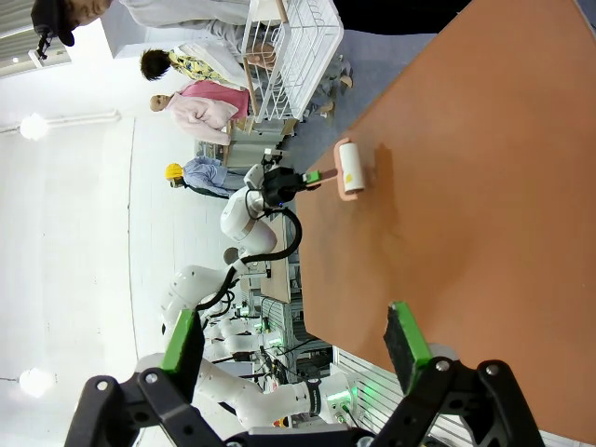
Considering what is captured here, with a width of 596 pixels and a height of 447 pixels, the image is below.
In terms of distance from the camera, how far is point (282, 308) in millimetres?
2177

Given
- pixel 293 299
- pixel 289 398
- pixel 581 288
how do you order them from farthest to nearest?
pixel 293 299
pixel 289 398
pixel 581 288

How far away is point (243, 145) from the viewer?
4.049m

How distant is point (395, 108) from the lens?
63.2 cm

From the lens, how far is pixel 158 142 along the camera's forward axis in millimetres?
3871

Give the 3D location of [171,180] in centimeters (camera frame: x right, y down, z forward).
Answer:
(-130.8, -51.4, 328.9)

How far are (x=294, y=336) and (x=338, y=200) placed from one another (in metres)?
1.449

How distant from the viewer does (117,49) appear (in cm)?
266.4

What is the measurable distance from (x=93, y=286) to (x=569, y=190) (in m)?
4.110

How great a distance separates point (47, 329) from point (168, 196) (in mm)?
2236

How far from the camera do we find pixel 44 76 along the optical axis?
2.621 metres

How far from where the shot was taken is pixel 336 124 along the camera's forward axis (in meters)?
2.933

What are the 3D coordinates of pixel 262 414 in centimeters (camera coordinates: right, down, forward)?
(-9.8, 49.9, 81.3)

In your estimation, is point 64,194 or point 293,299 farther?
point 64,194

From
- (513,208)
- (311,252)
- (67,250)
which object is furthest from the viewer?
(67,250)

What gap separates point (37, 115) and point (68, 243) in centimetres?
176.7

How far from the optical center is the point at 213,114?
2.447m

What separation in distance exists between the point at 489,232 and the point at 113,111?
14.258 ft

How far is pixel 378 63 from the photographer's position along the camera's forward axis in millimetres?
2161

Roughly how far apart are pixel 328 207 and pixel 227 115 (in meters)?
1.804

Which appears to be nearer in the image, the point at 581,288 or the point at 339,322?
the point at 581,288

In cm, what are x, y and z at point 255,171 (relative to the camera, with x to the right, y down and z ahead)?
(-11.5, -15.6, 89.1)

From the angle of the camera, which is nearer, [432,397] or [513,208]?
[432,397]
